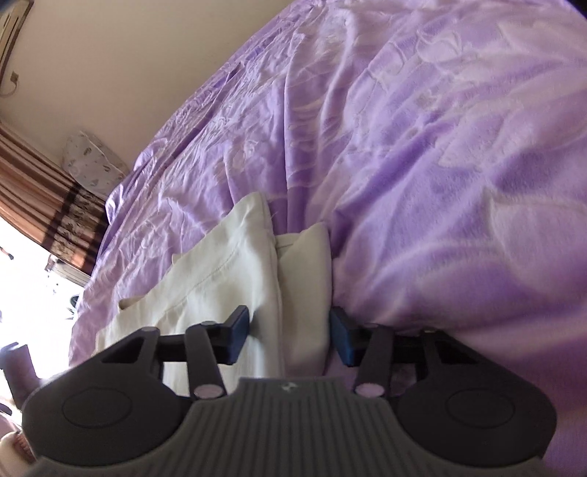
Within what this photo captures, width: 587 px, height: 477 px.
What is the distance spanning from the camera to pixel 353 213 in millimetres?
152

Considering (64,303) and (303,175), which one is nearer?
(303,175)

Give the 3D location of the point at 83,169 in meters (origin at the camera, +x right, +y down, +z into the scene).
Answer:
(-1.483, -0.550, 1.487)

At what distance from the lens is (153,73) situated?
1.331 m

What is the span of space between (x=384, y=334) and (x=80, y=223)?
6.496 ft

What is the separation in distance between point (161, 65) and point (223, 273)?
1.783 m

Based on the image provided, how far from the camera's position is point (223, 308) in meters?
0.169

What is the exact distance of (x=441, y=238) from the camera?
8.8 cm

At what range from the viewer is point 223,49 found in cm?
130.4

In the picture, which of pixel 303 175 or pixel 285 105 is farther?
pixel 285 105

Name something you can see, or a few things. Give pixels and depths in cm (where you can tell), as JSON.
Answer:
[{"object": "patterned pillow", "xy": [91, 161], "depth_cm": 151.1}, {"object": "striped curtain", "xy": [40, 190]}]

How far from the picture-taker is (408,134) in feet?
0.408

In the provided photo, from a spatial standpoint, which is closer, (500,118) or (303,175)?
(500,118)

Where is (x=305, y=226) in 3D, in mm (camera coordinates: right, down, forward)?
(11, -15, 202)

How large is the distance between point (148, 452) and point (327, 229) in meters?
0.138

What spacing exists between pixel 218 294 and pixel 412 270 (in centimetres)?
12.8

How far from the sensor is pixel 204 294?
7.50 inches

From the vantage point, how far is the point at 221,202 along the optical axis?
0.964 ft
